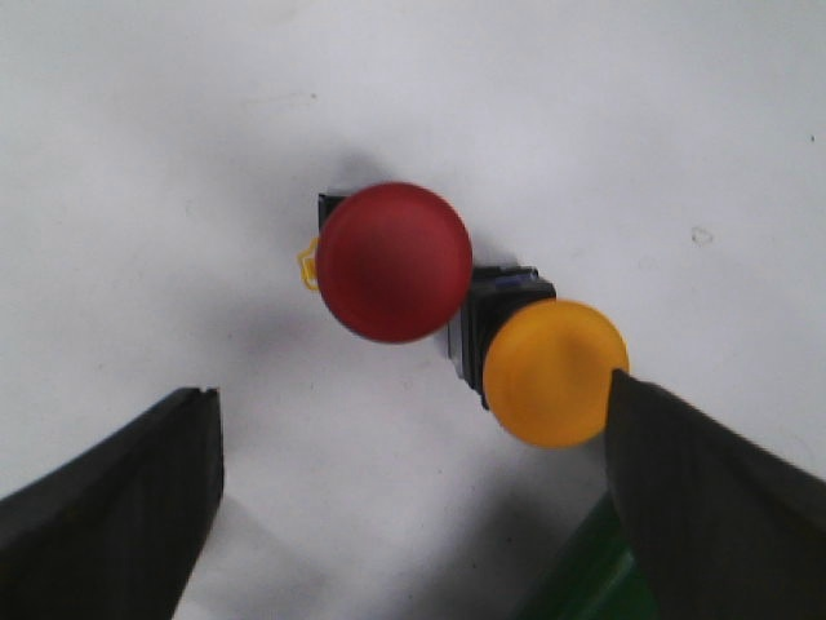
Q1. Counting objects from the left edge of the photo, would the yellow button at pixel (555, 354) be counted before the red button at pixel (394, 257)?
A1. No

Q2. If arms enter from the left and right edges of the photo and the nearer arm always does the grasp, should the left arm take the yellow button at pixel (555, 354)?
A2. No

